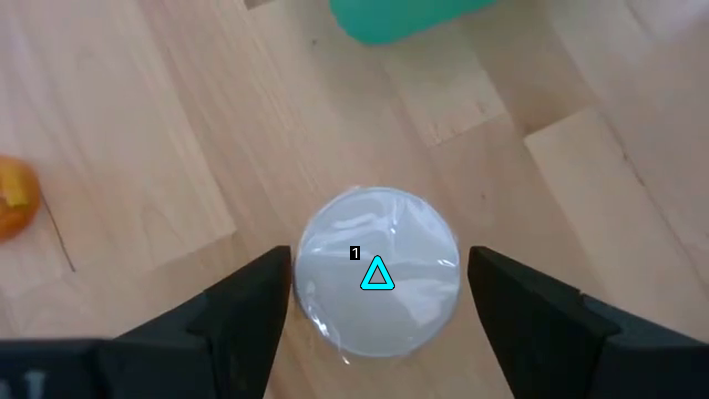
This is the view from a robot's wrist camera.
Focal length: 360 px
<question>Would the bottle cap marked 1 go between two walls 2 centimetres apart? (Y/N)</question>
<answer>N</answer>
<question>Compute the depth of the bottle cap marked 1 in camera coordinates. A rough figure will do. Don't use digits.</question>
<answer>ten centimetres</answer>
